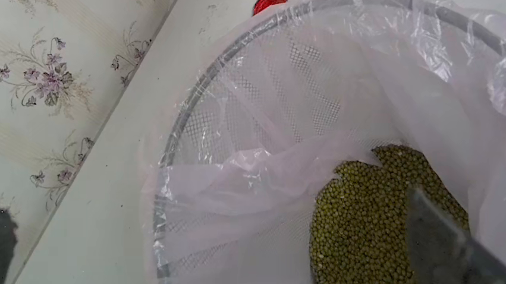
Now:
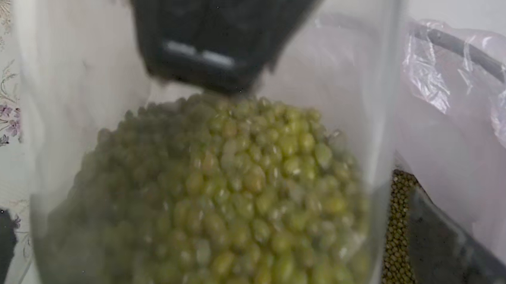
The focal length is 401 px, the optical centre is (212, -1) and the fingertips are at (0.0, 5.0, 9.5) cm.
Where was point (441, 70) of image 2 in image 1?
[446, 43]
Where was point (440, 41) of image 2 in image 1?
[446, 17]
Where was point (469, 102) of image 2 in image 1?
[469, 72]
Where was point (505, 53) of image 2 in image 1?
[504, 29]
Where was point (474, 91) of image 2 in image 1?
[474, 62]
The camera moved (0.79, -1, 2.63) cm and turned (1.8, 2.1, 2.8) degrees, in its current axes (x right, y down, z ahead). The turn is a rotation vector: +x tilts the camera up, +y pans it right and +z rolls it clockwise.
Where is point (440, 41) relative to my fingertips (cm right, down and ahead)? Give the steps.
Same point in image 1: (446, 17)
Lens distortion: small, but non-square pixels can throw off triangulation
Depth by eye ≈ 21.7 cm
Right of the camera ≈ 12.3 cm
Down from the camera ≈ 2.1 cm
Offset = (right, down, depth) - fingertips = (12.3, 2.1, 21.7) - (0.0, 5.0, 9.5) = (12.3, -2.9, 12.2) cm
Between the fingers? no
